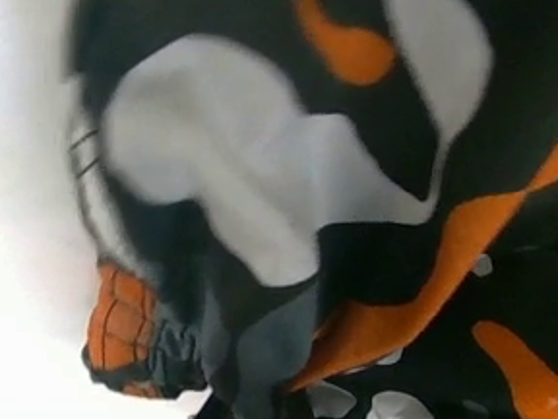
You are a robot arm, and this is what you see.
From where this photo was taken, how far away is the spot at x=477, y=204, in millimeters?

120 mm

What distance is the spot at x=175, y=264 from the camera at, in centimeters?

11.8 cm

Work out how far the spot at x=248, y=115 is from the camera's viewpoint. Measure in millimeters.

106 mm

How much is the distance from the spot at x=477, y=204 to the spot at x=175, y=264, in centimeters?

4.8 cm

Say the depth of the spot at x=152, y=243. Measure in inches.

4.6 in

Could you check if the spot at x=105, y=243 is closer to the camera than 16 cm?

Yes

